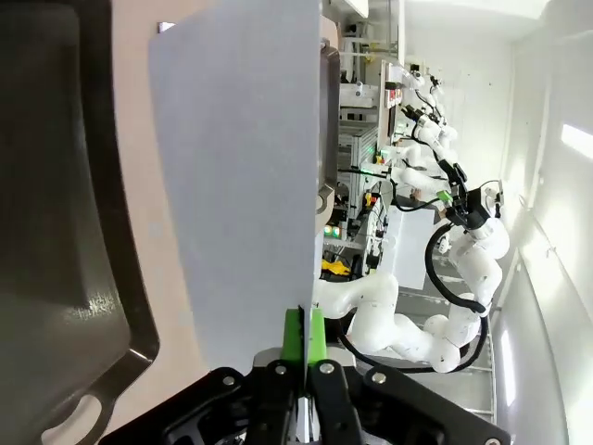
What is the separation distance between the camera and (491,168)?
489.8 cm

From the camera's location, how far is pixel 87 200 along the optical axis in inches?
10.11

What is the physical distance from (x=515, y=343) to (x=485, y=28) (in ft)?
13.868

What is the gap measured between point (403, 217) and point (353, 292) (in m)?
1.680

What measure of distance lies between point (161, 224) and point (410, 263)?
2461 mm

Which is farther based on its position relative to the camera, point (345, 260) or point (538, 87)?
point (538, 87)

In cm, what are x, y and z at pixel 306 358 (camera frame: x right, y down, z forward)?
(0.3, 4.6, 10.8)

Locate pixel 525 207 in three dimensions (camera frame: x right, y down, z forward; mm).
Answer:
(3040, -238, 3707)

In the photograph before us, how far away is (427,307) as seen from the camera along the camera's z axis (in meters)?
4.368

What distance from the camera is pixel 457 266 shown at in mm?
829

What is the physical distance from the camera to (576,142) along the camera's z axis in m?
2.339

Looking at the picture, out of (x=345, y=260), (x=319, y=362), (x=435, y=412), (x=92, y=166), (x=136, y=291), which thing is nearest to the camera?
(x=435, y=412)

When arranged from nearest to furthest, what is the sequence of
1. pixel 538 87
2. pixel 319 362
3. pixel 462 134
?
1. pixel 319 362
2. pixel 538 87
3. pixel 462 134

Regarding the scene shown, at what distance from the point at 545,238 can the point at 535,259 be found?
34.0 cm

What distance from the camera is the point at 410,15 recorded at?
152.53 inches

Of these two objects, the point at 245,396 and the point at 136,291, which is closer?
the point at 245,396

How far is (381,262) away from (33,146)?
261.5cm

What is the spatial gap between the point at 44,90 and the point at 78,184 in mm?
87

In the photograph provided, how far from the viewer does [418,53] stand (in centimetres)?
449.8

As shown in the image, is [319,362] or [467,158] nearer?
[319,362]

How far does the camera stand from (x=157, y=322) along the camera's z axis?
1.232 ft

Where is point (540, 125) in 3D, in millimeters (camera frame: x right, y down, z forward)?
(3088, -1258, 3300)

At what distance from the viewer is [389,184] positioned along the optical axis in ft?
9.056
